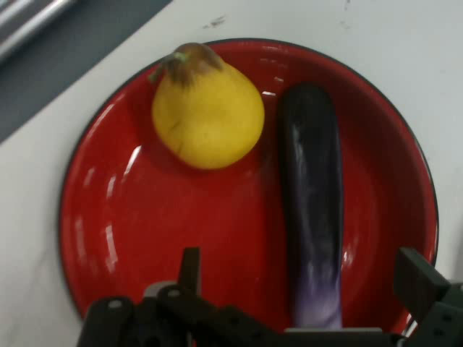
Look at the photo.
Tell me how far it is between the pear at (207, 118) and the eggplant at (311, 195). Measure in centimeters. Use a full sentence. Measured in 3D, the distance from the pear to the eggplant is 7.8 cm.
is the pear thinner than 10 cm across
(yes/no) yes
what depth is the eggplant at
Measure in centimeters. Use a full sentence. The camera sees the eggplant at a depth of 26.6 cm.
